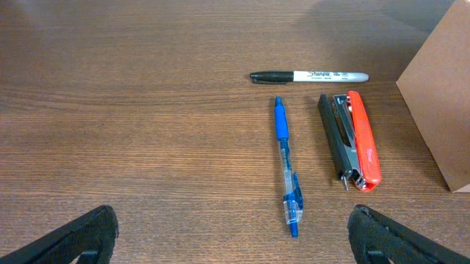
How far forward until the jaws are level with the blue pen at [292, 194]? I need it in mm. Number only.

87

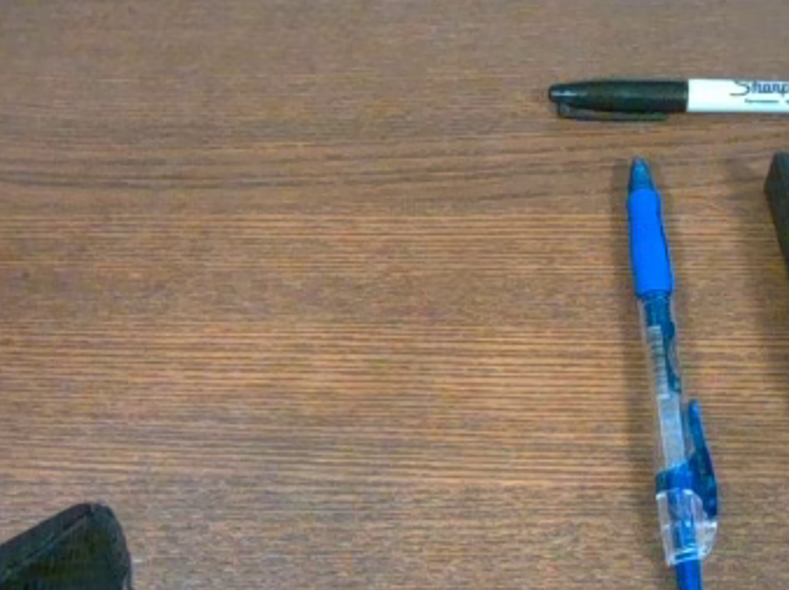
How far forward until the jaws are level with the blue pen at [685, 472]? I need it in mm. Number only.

86

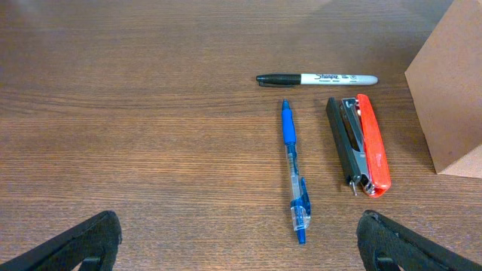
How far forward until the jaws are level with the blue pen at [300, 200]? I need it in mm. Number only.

86

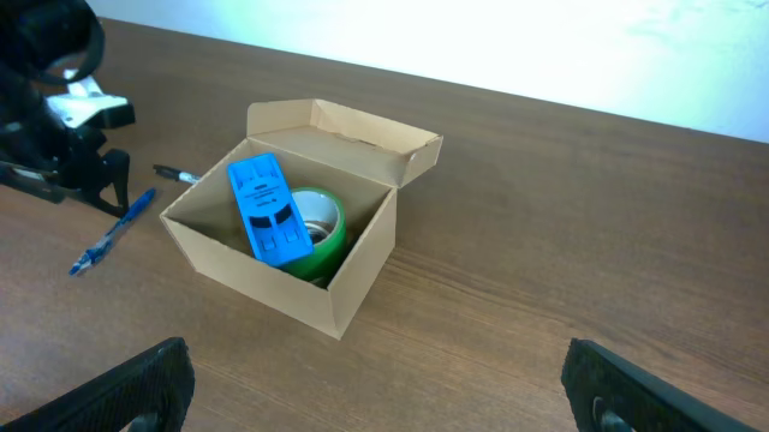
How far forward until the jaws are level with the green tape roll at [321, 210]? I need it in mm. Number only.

321

